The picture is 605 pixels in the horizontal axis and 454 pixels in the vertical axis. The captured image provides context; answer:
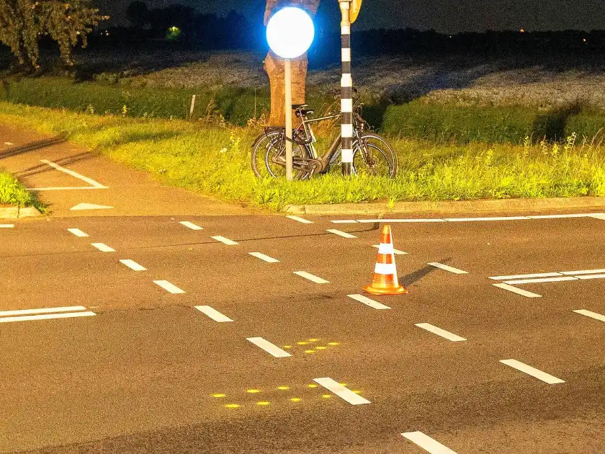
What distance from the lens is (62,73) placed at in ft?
169

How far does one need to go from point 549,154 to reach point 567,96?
596 inches

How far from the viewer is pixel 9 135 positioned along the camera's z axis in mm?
27051

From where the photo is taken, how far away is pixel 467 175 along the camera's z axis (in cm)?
1734

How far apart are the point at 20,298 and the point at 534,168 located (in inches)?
449

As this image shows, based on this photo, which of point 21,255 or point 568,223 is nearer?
point 21,255

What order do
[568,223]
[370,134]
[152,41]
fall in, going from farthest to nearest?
[152,41] → [370,134] → [568,223]

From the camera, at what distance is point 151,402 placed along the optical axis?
6174 mm

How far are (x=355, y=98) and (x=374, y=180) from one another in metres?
1.52

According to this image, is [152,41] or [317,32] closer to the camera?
[317,32]

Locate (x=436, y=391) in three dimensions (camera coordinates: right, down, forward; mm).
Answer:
(774, 948, 6409)

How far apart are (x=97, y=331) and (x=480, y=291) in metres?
3.36

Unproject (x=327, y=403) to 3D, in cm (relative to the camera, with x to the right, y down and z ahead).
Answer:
(14, 98, 616)

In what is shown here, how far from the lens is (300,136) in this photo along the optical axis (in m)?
16.5

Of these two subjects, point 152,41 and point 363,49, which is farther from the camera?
point 152,41

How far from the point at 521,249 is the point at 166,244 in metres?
3.75

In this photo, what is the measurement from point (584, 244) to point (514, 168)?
6.29 metres

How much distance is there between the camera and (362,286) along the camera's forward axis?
9661 mm

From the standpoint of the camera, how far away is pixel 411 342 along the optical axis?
762 cm

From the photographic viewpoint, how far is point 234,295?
9184mm

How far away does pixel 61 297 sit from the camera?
9.05m

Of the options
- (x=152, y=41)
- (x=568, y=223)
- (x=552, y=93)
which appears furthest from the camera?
(x=152, y=41)

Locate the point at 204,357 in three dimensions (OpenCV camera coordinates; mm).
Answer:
(-629, 838, 7184)
